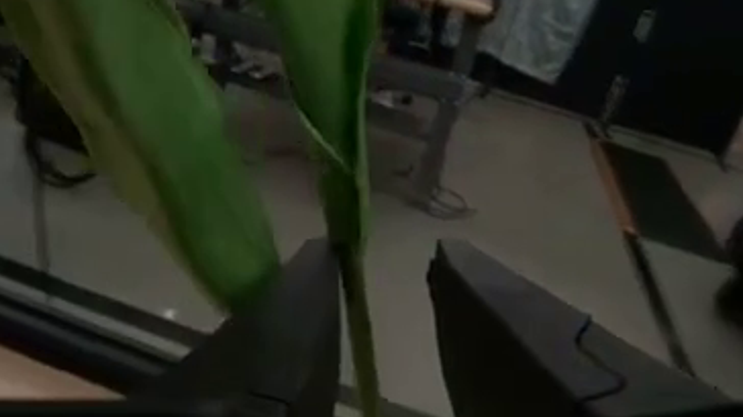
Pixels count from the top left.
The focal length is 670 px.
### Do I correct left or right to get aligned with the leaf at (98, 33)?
left

